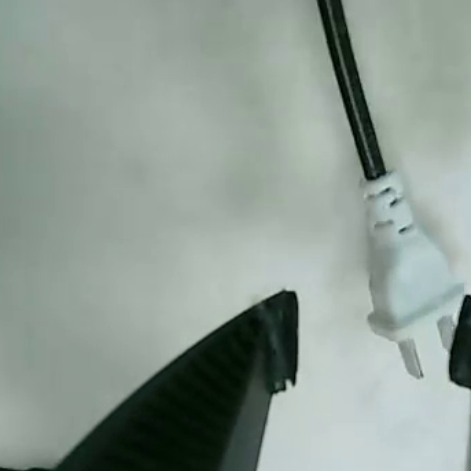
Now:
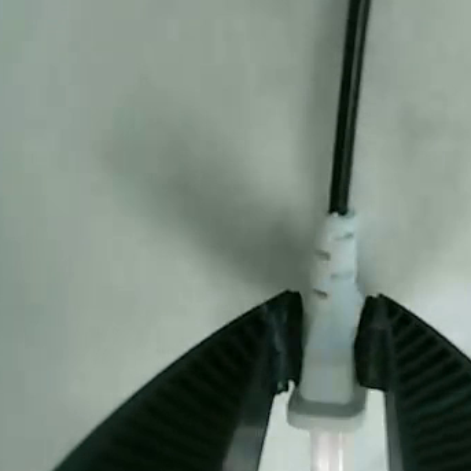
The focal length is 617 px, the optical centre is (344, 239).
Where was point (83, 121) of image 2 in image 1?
[112, 148]
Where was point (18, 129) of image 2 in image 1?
[67, 159]
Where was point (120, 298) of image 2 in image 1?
[154, 277]
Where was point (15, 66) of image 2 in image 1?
[60, 114]
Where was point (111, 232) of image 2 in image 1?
[142, 228]
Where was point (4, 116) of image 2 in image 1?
[56, 150]
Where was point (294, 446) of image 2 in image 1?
[301, 382]
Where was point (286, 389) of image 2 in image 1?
on the gripper
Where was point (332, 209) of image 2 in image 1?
moved
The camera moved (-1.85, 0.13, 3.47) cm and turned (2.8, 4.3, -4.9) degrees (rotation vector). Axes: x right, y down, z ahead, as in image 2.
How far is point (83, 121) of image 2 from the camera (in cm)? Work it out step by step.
In image 1: (112, 148)
Lens distortion: small
Corrected for the turn = (112, 148) rotated by (-2.8, -4.3, 4.9) degrees = (67, 154)
Parallax in y = 154 - 121 = 33 px
Pixels from centre = 154 - 239 = -85 px
Depth = (focal length * move down - pixels from centre * move ahead) / parallax = (617 * 0.13 - (-85) * 3.47) / 33 = (80.21 - (-294.95)) / 33 = 375.16 / 33 = 11.4 cm
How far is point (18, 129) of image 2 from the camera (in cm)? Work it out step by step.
In image 1: (67, 159)
Lens distortion: small
Corrected for the turn = (67, 159) rotated by (-2.8, -4.3, 4.9) degrees = (18, 161)
Parallax in y = 161 - 129 = 32 px
Pixels from centre = 161 - 239 = -78 px
Depth = (focal length * move down - pixels from centre * move ahead) / parallax = (617 * 0.13 - (-78) * 3.47) / 32 = (80.21 - (-270.66)) / 32 = 350.87 / 32 = 11.0 cm
